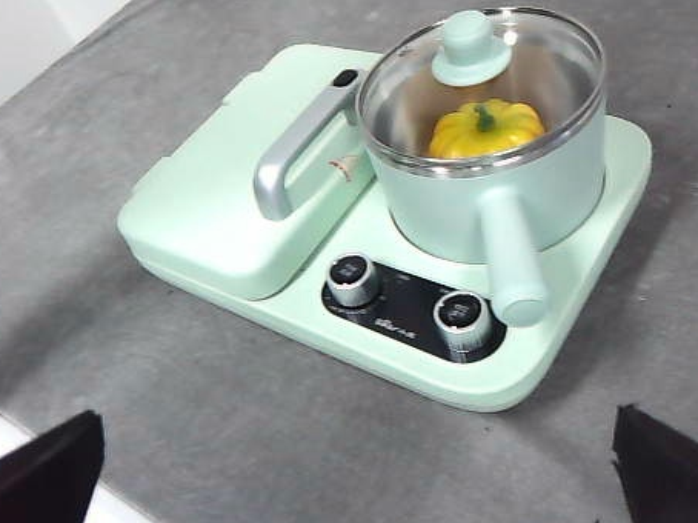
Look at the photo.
(1) Figure out the distance from the fingertips to the knob at pixel <354, 282>. Give it in cm.
Solution: 33.4
(2) Could you tell me the side and height adjustment to line the gripper up with the lid at pixel <535, 59>? Give it in cm.
Solution: right 11.9 and up 3.2
(3) Where's the yellow pumpkin at pixel <494, 125> relative to the claw, left or right?
Solution: right
(4) if the hand moves 20 cm straight ahead, does it still fall short of the lid at pixel <535, 59>
True or false?
Solution: True.
(5) Does the TCP fall short of the yellow pumpkin at pixel <494, 125> after 20 cm along its heading? True or false?
Solution: True.
